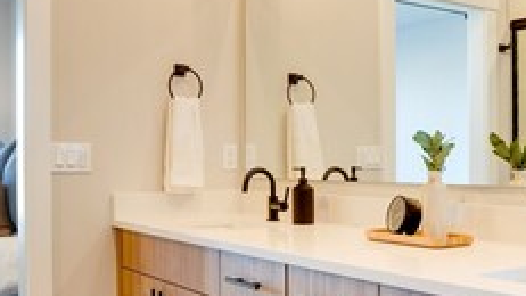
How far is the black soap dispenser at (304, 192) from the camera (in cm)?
260.4
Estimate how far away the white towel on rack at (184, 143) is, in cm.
289.8
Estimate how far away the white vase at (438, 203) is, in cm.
197.1
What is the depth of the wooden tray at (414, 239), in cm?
194.8
